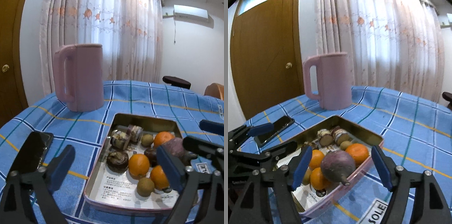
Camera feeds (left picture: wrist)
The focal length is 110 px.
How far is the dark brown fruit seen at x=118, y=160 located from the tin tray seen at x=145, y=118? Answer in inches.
4.8

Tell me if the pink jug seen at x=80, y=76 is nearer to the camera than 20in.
Yes.

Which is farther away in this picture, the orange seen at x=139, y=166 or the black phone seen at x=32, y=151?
black phone

